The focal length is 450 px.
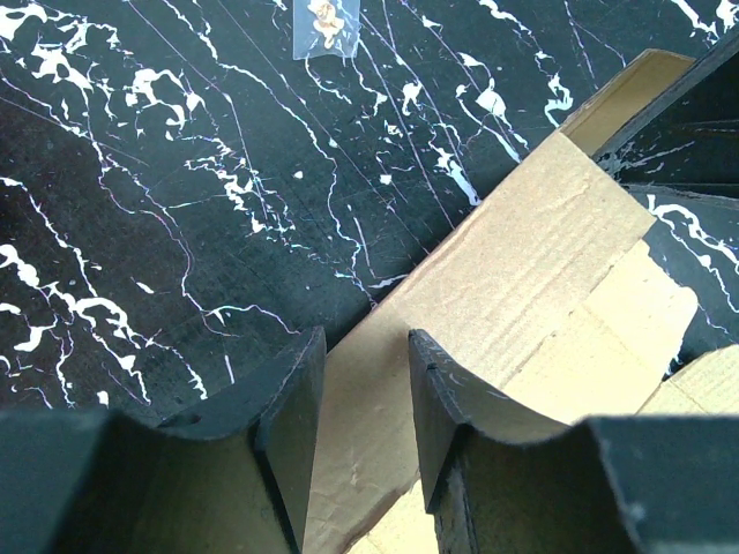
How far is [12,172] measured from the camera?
24.1 centimetres

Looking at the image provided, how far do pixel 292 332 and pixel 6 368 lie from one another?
0.146m

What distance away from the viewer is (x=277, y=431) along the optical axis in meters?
0.080

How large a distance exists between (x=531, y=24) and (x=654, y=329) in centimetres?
19.5

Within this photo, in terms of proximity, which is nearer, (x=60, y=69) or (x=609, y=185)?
(x=609, y=185)

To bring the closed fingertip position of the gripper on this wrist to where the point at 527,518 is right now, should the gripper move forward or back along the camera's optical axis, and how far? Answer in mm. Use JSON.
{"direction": "back", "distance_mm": 98}

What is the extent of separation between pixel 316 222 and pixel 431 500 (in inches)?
6.86

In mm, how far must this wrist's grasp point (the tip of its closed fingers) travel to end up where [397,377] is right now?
17

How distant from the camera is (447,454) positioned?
8.1 centimetres

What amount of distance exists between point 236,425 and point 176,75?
24.8 centimetres

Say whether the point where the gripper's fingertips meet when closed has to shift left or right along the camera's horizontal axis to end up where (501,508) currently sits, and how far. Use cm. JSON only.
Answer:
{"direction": "right", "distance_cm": 1.9}

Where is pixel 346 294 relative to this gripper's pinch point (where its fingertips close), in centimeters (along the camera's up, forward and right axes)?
(1.2, 9.5, -1.1)

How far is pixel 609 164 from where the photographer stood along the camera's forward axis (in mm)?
164

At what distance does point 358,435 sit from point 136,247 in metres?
0.167

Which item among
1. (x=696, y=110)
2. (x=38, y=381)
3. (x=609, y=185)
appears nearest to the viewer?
(x=696, y=110)

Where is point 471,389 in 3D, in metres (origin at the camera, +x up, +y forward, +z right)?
(-0.022, 0.093, 0.021)

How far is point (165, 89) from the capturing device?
0.830 feet

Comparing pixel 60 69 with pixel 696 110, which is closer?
pixel 696 110

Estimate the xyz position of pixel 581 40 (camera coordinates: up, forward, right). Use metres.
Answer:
(0.148, 0.275, 0.130)

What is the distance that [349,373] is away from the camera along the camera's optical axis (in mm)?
151

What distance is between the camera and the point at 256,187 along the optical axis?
0.816ft

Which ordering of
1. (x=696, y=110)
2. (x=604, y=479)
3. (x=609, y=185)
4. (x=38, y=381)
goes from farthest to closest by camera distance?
1. (x=38, y=381)
2. (x=609, y=185)
3. (x=696, y=110)
4. (x=604, y=479)

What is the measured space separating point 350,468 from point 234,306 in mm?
122

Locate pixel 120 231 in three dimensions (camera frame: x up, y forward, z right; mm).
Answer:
(27, 241, -135)

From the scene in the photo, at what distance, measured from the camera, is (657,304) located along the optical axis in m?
0.250

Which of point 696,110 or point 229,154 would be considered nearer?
point 696,110

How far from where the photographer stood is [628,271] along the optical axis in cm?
25.1
